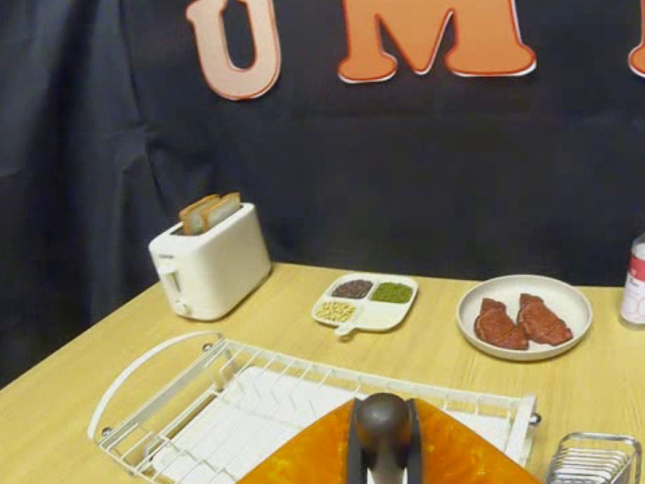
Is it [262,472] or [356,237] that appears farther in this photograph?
[356,237]

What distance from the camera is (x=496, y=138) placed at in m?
0.650

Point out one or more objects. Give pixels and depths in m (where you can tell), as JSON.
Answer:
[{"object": "dark-bowled spoon", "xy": [384, 440], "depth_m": 0.105}, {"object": "orange plate", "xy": [303, 480], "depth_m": 0.093}, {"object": "white wire dish rack", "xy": [183, 406]}]

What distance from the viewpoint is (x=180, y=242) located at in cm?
68.2

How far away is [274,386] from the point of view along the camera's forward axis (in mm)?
537

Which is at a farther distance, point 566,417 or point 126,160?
point 126,160

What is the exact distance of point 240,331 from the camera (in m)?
0.698

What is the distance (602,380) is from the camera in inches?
16.98

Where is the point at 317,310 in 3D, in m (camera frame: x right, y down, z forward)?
(-0.010, 0.126, 0.702)

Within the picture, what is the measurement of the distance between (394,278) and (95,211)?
818 millimetres

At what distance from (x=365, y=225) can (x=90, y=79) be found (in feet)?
2.795

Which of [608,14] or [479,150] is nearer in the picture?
[608,14]

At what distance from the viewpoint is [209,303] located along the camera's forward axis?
0.707 meters

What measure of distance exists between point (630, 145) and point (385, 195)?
1.470ft

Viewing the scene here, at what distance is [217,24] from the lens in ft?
2.752

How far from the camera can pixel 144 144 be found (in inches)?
42.72

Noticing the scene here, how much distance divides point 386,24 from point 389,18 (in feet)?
0.048

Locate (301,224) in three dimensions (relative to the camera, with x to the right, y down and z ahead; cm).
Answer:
(-4.7, -4.3, 95.3)
